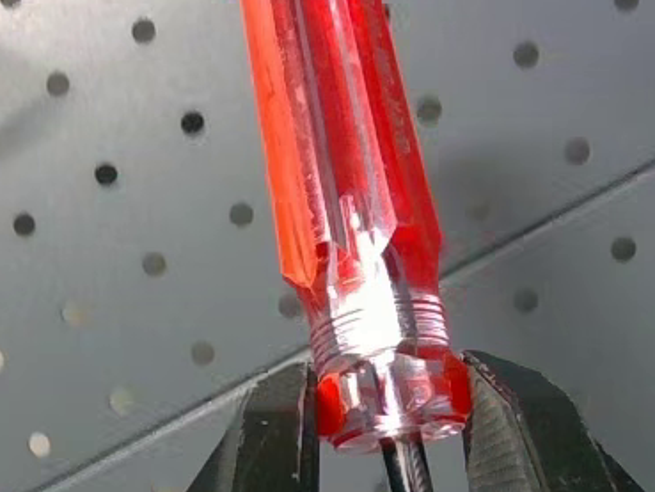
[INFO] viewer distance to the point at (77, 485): 0.204 m.
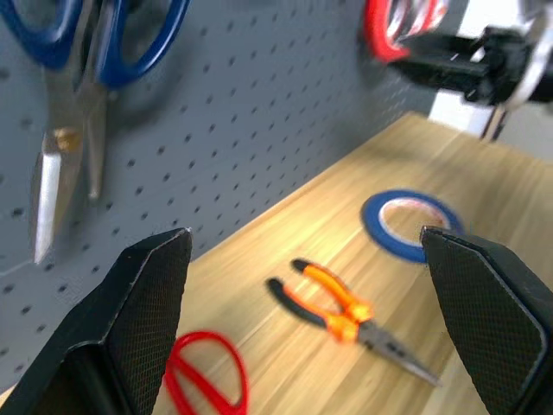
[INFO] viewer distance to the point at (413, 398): 0.265 m.
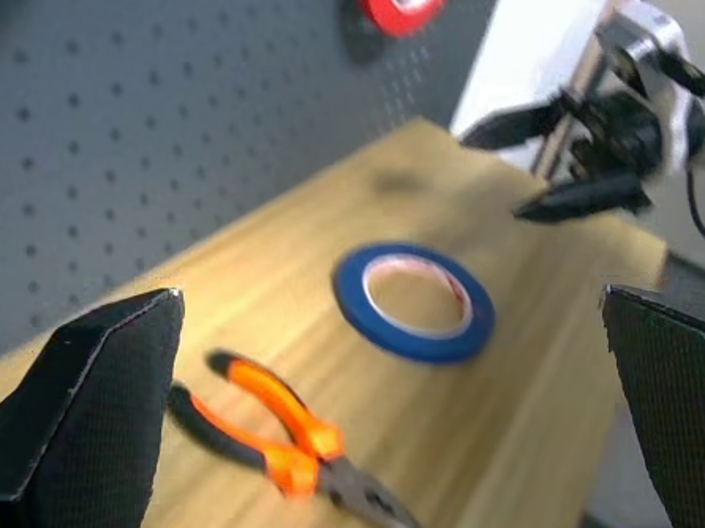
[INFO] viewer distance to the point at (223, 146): 0.393 m.
